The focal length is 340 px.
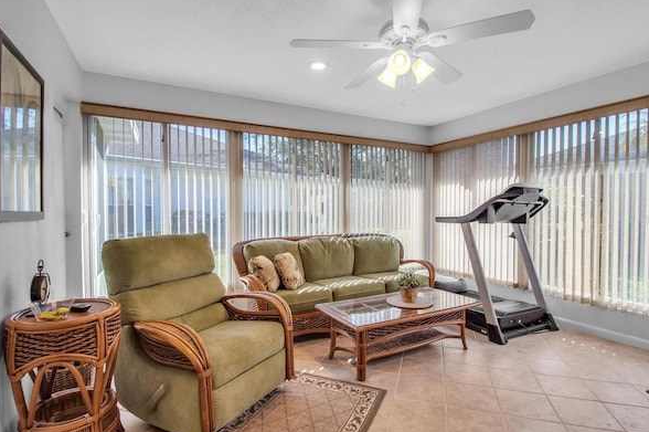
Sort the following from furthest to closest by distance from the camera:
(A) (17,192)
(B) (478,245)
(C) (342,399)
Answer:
(B) (478,245), (C) (342,399), (A) (17,192)

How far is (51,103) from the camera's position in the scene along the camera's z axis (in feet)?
8.26

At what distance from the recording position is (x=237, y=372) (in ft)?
6.51

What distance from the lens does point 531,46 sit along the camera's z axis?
9.15 feet

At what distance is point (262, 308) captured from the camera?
9.47ft

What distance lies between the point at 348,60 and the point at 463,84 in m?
1.42

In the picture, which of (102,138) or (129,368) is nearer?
(129,368)

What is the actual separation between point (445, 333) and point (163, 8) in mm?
3394

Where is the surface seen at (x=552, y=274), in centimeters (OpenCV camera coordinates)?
(263, 68, 388)

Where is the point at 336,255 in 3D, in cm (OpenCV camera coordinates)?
(15, 49, 419)

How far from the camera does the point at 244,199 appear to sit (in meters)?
4.20

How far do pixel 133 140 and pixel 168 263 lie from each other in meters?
1.95

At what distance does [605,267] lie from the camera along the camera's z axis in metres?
3.41

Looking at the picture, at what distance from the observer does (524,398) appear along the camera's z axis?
90.4 inches

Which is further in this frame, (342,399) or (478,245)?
(478,245)

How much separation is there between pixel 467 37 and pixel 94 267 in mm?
3810

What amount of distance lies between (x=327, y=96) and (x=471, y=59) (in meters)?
1.67

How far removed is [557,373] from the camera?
2650 mm

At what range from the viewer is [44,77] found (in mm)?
2312

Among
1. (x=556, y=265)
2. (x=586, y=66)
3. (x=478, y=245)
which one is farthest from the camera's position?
(x=478, y=245)

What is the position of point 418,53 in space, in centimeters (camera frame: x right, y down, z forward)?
(64, -110, 232)

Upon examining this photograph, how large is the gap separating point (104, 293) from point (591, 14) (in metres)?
4.85
